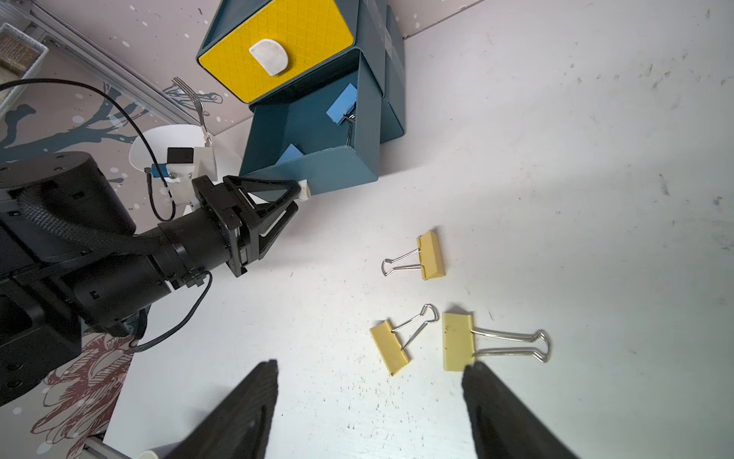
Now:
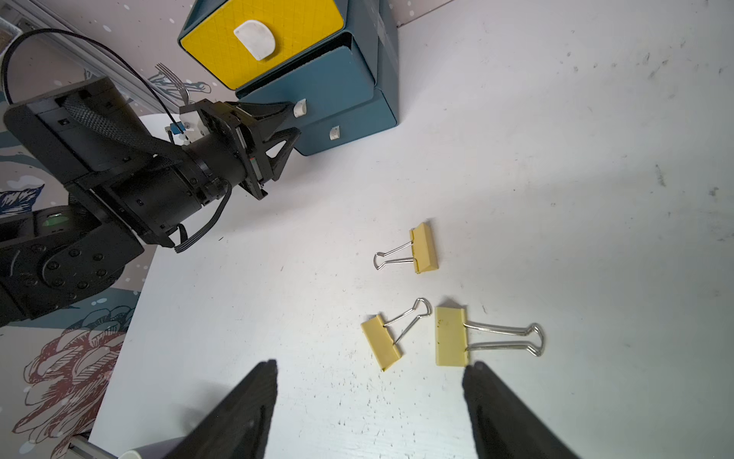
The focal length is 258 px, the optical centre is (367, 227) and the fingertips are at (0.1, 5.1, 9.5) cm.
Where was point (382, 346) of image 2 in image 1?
[390, 351]
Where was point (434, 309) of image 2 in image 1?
[442, 315]
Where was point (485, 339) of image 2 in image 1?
[492, 345]
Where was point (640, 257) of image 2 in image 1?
[644, 265]
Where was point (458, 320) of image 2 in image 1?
[465, 326]
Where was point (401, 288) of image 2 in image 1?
[409, 294]
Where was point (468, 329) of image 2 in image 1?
[475, 334]
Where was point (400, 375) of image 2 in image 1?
[408, 380]
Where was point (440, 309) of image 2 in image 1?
[448, 315]
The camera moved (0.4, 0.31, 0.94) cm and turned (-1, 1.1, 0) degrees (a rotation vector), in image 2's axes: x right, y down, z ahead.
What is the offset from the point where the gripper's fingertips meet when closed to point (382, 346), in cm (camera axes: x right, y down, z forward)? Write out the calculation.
In image 1: (390, 351)
Lens distortion: small
With the camera's turn undone = (390, 351) rotated by (1, -1.1, 0) degrees = (385, 345)
Parallax in x = 385 - 382 = 3 px, too small to triangulate
Estimated depth ~ 28.8 cm
Right of the camera ~ 1.6 cm
Down from the camera ~ 12.5 cm
From the fingertips = (right, down, depth) - fingertips = (1.6, 12.5, 28.8) - (0.1, 5.1, 9.5) = (1.5, 7.4, 19.3) cm
Between the fingers? no
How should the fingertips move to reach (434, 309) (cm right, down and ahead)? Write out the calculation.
In image 1: (442, 315)
Lens distortion: small
With the camera's turn undone = (442, 315) rotated by (1, -1.1, 0) degrees = (436, 310)
Parallax in x = 436 - 434 = 2 px, too small to triangulate
Estimated depth ~ 26.8 cm
Right of the camera ~ 7.0 cm
Down from the camera ~ 7.9 cm
From the fingertips = (right, down, depth) - fingertips = (7.0, 7.9, 26.8) - (0.1, 5.1, 9.5) = (6.9, 2.8, 17.3) cm
Between the fingers? no
